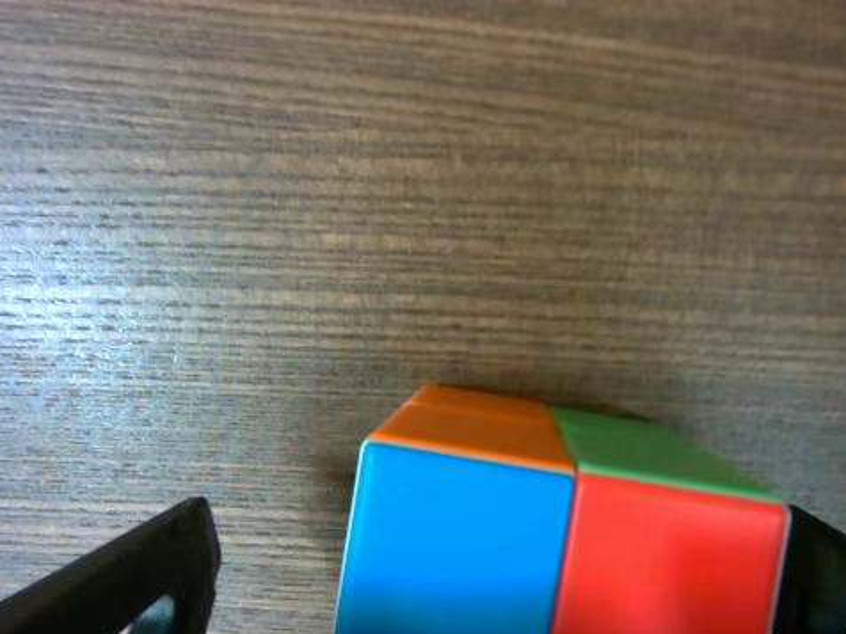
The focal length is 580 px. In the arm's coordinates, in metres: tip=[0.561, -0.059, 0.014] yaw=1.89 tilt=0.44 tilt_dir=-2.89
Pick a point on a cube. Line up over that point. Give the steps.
Cube: at (464, 478)
Where the gripper would land: (491, 529)
Error right in the image ≈ -0.004 m
Error up in the image ≈ 0.015 m
Image right, in the arm's axes = (cos(yaw), sin(yaw)) = (cos(1.89), sin(1.89)) = (-0.314, 0.949)
Image up, in the arm's axes = (-sin(yaw), cos(yaw)) = (-0.949, -0.314)
Move = error right × image right + error up × image up = -0.004 × (-0.314, 0.949) + 0.015 × (-0.949, -0.314) = (-0.013, -0.009) m
Target = tip + move = (0.561, -0.059) + (-0.013, -0.009) = (0.548, -0.068) m
Length of the move = √((-0.013)² + (-0.009)²) = 0.016 m
Lined up to begin with (within 0.02 m)? 0.016 < 0.02, so yes
